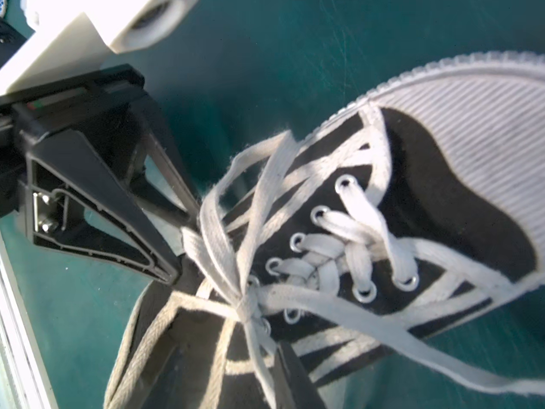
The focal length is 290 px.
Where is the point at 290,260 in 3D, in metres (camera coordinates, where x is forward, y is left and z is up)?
(0.125, -0.007, -0.021)

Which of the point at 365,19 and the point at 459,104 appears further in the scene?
the point at 365,19

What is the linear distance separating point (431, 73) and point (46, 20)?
0.14m

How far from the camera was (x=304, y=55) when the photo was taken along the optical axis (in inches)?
6.76

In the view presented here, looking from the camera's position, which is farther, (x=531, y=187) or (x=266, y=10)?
(x=266, y=10)

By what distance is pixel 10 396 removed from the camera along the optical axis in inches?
12.03

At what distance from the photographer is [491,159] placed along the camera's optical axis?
0.374ft

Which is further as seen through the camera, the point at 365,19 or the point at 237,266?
the point at 365,19

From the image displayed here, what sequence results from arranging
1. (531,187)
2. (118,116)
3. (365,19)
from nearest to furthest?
(531,187) < (118,116) < (365,19)

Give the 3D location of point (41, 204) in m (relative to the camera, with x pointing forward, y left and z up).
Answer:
(0.118, 0.106, 0.000)

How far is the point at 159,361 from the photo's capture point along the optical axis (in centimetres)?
13.0

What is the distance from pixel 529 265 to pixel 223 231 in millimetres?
105

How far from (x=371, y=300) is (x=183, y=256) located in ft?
0.27

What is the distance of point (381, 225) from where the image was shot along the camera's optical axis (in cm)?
11.8

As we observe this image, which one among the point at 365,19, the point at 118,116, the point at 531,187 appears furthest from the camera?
the point at 365,19

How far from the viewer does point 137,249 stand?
126mm

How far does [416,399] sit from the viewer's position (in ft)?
0.53

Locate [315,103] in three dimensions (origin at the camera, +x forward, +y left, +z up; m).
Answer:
(0.171, -0.023, 0.055)

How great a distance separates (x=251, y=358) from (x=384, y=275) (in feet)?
0.19

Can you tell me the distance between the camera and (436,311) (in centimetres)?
11.7

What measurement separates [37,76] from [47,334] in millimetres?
281

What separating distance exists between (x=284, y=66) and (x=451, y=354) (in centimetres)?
16.4

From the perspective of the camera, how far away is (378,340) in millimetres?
116
